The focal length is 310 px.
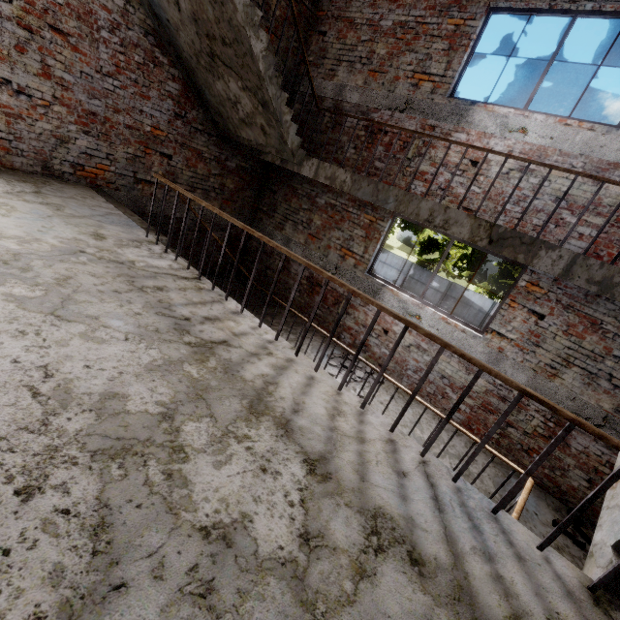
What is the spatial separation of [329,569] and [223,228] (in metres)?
7.75

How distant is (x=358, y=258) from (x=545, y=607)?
19.5ft

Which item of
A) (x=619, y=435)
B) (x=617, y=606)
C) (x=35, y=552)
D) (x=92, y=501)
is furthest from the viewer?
(x=619, y=435)

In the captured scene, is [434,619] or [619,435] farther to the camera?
[619,435]

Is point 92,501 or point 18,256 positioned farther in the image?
point 18,256

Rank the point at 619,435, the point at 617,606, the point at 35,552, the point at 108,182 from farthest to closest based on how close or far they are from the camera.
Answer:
the point at 108,182 > the point at 619,435 > the point at 617,606 > the point at 35,552

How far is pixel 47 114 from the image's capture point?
4.60 meters

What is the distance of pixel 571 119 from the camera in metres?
4.63

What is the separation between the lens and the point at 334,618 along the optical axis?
119cm

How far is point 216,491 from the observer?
4.80 ft

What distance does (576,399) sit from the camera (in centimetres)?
489

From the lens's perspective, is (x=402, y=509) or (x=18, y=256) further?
(x=18, y=256)

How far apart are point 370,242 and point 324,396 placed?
16.0 ft

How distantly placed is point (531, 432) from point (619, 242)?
3238 mm

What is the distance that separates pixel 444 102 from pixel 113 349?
6.52 metres

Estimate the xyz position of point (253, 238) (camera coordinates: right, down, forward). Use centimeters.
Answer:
(-159, -200, 870)

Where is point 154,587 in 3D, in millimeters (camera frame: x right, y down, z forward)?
(-544, 971, 1084)

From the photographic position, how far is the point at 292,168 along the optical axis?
5.73 m

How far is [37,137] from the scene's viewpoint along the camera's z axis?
183 inches

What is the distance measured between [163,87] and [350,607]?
23.7ft

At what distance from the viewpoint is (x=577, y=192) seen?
183 inches

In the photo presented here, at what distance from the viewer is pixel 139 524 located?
4.05 feet

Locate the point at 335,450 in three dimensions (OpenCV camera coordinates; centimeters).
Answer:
(16, 90, 197)
